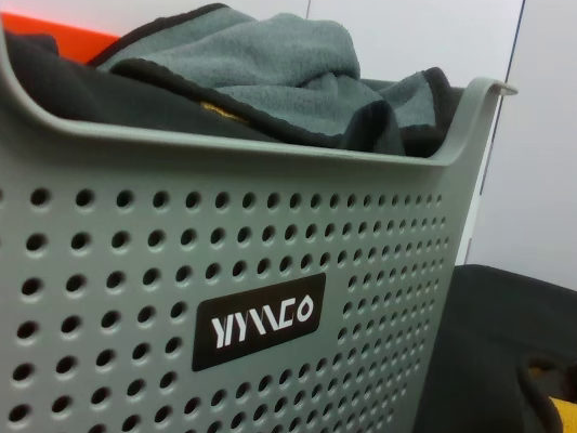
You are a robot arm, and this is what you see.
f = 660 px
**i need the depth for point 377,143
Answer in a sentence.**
It's 243 millimetres away.

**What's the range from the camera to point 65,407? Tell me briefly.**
Looks like 164 millimetres.

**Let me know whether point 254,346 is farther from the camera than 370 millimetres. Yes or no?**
no

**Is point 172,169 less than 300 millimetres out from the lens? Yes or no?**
yes

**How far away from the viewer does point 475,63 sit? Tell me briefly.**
About 802 millimetres.

